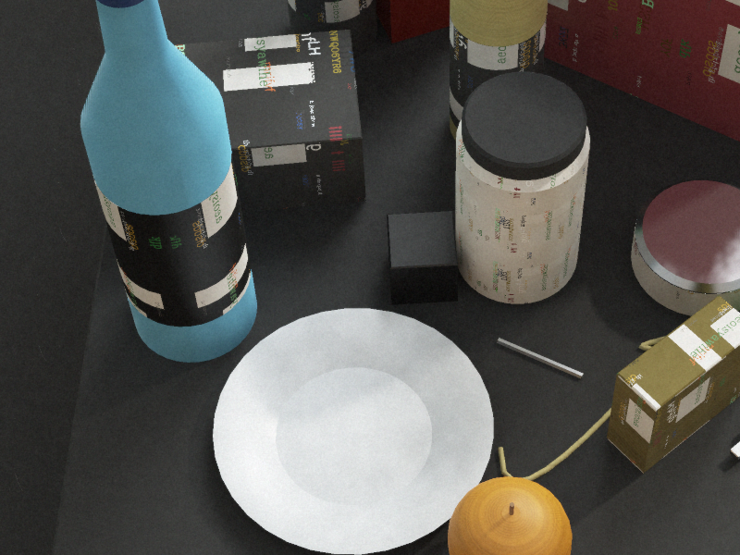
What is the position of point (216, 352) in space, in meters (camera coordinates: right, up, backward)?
(-0.092, -0.045, -1.024)

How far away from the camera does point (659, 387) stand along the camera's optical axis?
92.0 centimetres

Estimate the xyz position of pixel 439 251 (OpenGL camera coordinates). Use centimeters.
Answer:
(4.2, 1.6, -101.7)

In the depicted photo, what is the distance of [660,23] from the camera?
1.064 m

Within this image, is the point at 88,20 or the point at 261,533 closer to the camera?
the point at 261,533

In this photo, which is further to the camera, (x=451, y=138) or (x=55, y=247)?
(x=55, y=247)

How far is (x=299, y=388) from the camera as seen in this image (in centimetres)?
100.9

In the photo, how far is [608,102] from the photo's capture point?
112.9 centimetres

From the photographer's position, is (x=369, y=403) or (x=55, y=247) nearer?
(x=369, y=403)

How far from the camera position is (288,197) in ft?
3.542

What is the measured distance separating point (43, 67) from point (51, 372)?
0.463 m

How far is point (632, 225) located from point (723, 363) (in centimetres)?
16.0

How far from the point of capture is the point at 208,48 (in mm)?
1082

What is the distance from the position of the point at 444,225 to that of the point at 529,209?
0.085 m

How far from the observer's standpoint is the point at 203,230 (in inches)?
36.48

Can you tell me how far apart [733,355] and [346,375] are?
22.8 cm

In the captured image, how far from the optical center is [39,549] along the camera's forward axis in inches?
71.05
